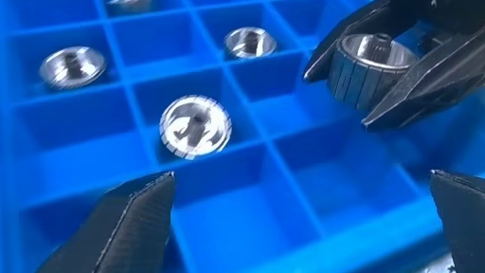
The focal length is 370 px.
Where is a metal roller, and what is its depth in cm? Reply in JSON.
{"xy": [369, 63], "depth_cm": 16.2}
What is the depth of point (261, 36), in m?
0.245
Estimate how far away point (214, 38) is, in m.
0.257
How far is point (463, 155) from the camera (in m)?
0.201
